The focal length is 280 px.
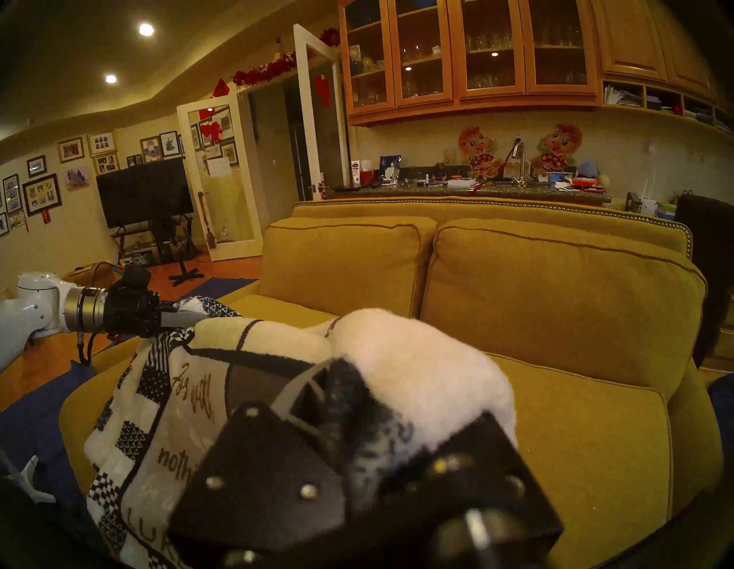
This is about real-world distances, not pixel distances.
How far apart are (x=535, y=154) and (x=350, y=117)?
4.589ft

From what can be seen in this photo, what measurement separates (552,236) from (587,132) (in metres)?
1.628

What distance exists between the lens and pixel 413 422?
0.240ft

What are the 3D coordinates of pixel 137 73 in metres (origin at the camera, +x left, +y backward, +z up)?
(2.988, -2.880, 2.776)

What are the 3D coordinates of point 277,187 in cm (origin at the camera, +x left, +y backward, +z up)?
(117.2, -379.8, 130.9)

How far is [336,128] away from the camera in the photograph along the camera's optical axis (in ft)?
7.916

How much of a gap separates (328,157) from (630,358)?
8.051ft

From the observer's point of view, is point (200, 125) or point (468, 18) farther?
point (200, 125)

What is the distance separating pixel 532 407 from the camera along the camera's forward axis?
43.5 cm

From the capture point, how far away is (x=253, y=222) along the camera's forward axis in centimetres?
360.3

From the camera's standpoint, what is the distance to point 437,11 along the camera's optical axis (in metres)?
1.473

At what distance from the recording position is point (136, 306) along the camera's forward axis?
390 millimetres

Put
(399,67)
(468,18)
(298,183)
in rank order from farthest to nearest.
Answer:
(298,183), (399,67), (468,18)

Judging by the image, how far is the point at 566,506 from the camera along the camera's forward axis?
0.280 metres

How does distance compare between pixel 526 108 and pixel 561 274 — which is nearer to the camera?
pixel 561 274

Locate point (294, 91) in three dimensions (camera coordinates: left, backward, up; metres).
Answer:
(0.829, -3.215, 2.345)

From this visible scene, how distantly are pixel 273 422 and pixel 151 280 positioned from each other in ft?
13.763

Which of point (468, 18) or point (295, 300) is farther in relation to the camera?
point (468, 18)

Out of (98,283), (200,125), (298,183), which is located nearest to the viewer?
(98,283)

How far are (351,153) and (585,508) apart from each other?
2713mm

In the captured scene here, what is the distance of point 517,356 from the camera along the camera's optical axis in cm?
55.7

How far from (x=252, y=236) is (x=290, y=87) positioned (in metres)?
1.945

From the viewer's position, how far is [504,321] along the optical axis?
1.905 ft
